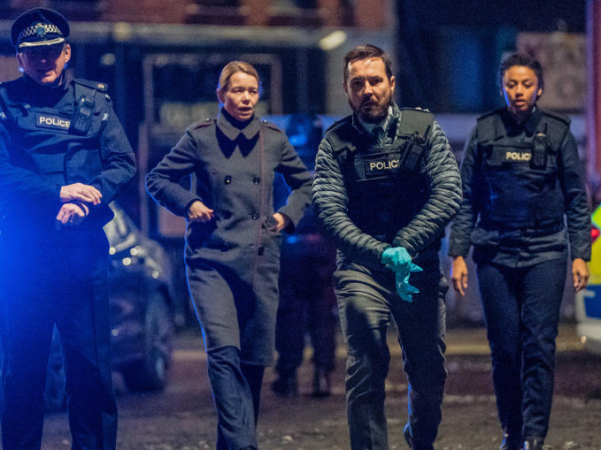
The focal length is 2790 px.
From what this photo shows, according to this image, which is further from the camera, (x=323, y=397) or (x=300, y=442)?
(x=323, y=397)

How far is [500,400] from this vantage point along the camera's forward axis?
1392cm

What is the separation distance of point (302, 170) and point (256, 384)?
117 centimetres

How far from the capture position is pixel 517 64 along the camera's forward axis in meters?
13.9

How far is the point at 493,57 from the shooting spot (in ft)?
166

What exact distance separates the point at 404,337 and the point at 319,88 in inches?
1463

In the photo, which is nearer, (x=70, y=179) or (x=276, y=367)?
(x=70, y=179)

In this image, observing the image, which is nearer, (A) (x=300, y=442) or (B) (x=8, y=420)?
(B) (x=8, y=420)

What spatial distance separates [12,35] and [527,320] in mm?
3285

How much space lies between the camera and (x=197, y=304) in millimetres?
13459

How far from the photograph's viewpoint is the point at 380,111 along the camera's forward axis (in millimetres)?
11393

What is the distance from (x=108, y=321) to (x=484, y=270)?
2537 millimetres

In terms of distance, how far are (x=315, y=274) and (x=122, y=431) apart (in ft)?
9.97

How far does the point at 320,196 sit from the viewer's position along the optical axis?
37.5 ft

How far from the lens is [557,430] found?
52.0 feet

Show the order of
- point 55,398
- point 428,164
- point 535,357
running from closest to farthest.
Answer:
point 428,164
point 535,357
point 55,398

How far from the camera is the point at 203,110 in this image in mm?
47485

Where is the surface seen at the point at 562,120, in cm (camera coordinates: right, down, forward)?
(132, -53, 1408)

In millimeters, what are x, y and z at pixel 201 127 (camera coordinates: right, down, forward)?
(-495, -486, 13926)

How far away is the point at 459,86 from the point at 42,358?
38.9m

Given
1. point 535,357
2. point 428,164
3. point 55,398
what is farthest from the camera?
point 55,398

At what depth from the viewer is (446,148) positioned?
1162cm

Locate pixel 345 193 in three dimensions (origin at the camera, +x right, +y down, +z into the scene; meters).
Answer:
(0.19, -0.13, 11.50)
